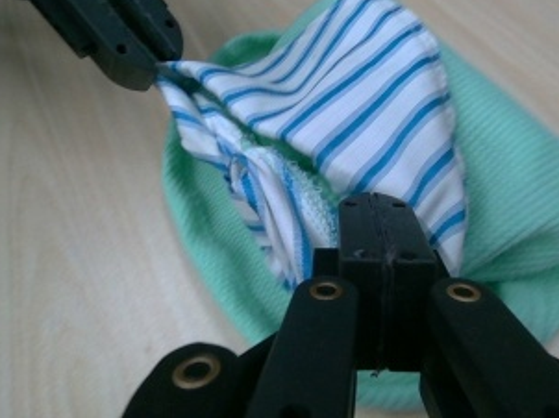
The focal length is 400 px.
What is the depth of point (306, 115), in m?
0.129
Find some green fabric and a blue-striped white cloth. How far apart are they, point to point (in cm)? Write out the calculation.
Green fabric: pixel (556, 228), depth: about 10.3 cm
Blue-striped white cloth: pixel (315, 121), depth: about 12.6 cm
Gap in the image plane: about 7.0 cm
Depth gap = 12.6 - 10.3 = 2.3 cm
Straight-line distance = sqrt(gap in the image plane^2 + depth gap^2) = sqrt(7.0^2 + 2.3^2) = 7.4 cm
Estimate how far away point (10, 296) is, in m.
0.155
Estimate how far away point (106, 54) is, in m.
0.133
